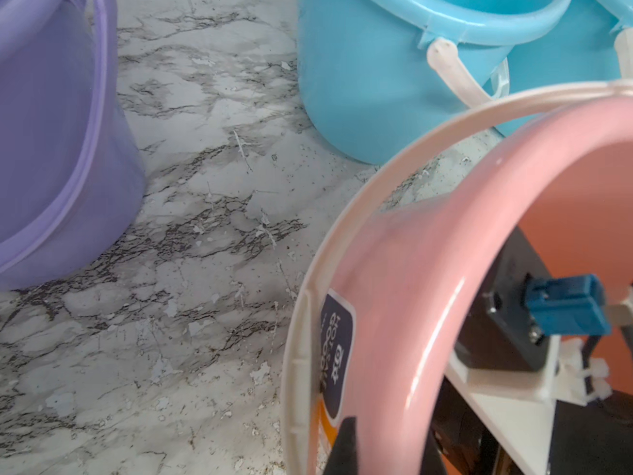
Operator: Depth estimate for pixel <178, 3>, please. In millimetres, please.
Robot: 399 millimetres
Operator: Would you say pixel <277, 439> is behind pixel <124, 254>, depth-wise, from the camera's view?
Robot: no
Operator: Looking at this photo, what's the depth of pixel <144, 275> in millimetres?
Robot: 287 millimetres
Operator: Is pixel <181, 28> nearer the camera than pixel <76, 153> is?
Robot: no
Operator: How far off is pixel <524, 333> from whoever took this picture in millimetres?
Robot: 88 millimetres
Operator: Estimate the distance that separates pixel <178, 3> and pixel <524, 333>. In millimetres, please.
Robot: 458 millimetres
